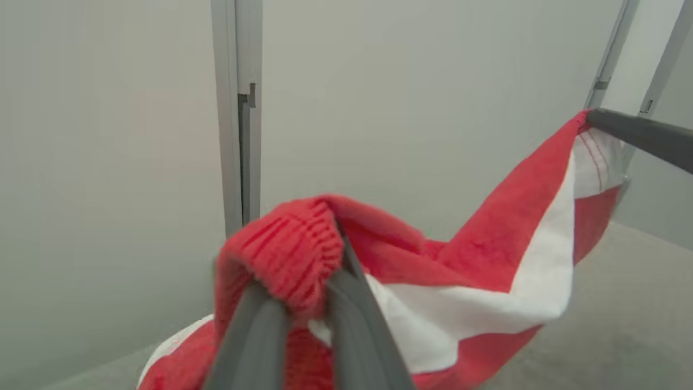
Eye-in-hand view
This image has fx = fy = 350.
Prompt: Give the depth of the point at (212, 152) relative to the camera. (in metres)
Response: 0.464 m

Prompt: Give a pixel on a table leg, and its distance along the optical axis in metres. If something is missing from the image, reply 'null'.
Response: null

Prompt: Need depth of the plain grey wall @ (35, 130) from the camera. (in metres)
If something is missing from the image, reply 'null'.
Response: 0.341 m

